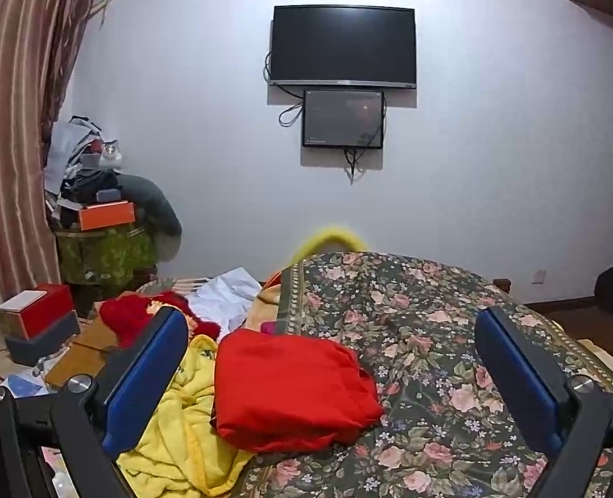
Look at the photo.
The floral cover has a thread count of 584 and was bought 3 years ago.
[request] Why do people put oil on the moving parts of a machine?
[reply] Oil reduces friction, so the parts move smoothly and wear out more slowly.
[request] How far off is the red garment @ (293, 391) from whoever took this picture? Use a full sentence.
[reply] The photo places the red garment @ (293, 391) at a depth of 52 cm.
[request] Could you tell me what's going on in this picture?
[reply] It shows a cluttered room where red and yellow cloths lie on and beside a floral cover, with a pile of belongings on the left and dark screens on a pale wall, seen between two gripper fingers.
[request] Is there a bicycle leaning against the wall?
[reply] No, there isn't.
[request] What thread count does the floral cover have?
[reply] 584
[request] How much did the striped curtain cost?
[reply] I can't tell its price from a photo.
